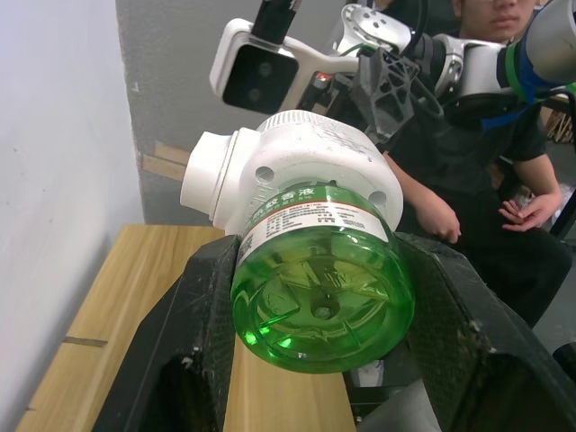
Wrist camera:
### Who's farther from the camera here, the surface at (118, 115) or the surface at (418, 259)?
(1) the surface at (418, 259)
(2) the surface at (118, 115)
2

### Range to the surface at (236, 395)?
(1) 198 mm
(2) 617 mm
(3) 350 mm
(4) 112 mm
3

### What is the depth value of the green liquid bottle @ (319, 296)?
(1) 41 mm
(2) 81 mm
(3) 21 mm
2

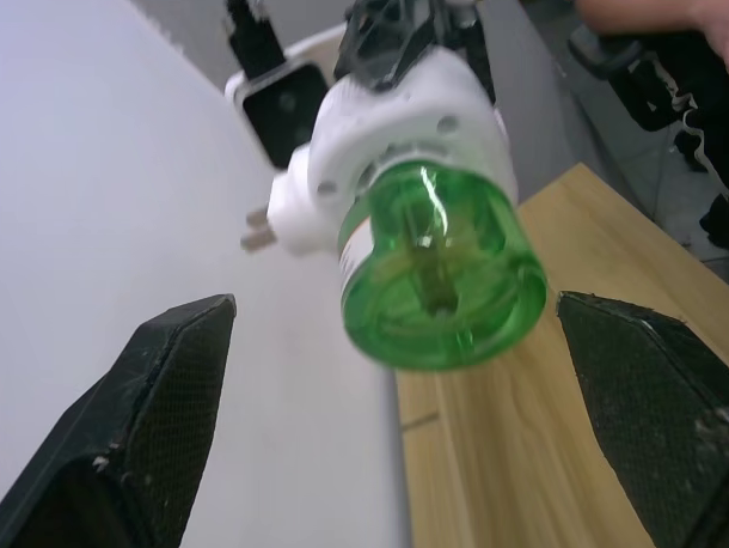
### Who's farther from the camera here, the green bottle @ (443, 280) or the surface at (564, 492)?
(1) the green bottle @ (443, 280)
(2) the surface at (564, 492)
2

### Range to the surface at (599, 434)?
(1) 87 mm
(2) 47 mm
1

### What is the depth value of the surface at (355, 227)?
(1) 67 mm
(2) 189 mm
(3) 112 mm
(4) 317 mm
3

